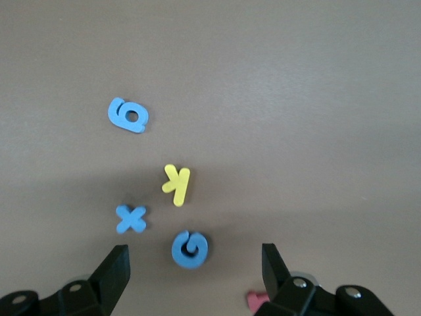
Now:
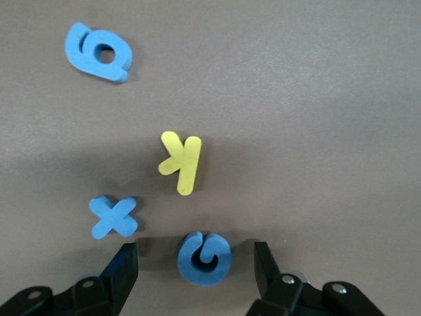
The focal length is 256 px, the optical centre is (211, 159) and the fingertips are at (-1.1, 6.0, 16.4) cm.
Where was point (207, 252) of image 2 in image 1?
[191, 245]
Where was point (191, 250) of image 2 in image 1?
[181, 243]
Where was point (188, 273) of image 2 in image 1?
[179, 259]
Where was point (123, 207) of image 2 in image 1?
[138, 213]
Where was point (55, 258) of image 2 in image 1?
[90, 246]
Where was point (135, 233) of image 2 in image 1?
[144, 230]
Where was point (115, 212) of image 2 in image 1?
[132, 216]
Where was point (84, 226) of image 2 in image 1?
[111, 224]
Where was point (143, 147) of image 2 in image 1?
[152, 174]
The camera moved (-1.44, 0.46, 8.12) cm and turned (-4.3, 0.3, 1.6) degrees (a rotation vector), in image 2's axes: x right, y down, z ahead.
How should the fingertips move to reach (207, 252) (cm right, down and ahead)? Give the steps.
In image 1: (191, 245)
Lens distortion: small
With the camera's turn undone = (191, 245) rotated by (4.3, -0.3, -1.6) degrees = (192, 225)
Shift in y = 225 - 252 = -27 px
Pixels from centre = 225 - 159 = 66 px
Depth = (focal length * move down - pixels from centre * move ahead) / shift = (256 * 0.46 - 66 * 8.12) / (-27) = (117.76 - 535.92) / (-27) = -418.16 / (-27) = 15.5 cm
Right of the camera = (x - centre x) * depth / focal length = (207 - 211) * 15.5 / 256 = -0.2 cm
Down from the camera = (y - centre y) * depth / focal length = (252 - 159) * 15.5 / 256 = 5.6 cm
Offset = (right, down, depth) - fingertips = (-0.2, 5.6, 15.5) - (-1.1, 6.0, 16.4) = (0.9, -0.4, -0.9) cm
Would closing now pinch that exact spot? yes
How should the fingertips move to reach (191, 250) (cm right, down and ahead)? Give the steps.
In image 1: (181, 243)
Lens distortion: small
With the camera's turn undone = (181, 243) rotated by (4.3, -0.3, -1.6) degrees = (182, 223)
Shift in y = 223 - 250 = -27 px
Pixels from centre = 223 - 159 = 64 px
Depth = (focal length * move down - pixels from centre * move ahead) / shift = (256 * 0.46 - 64 * 8.12) / (-27) = (117.76 - 519.68) / (-27) = -401.92 / (-27) = 14.9 cm
Right of the camera = (x - centre x) * depth / focal length = (191 - 211) * 14.9 / 256 = -1.2 cm
Down from the camera = (y - centre y) * depth / focal length = (250 - 159) * 14.9 / 256 = 5.3 cm
Offset = (right, down, depth) - fingertips = (-1.2, 5.3, 14.9) - (-1.1, 6.0, 16.4) = (-0.1, -0.7, -1.5) cm
Would closing now pinch that exact spot? yes
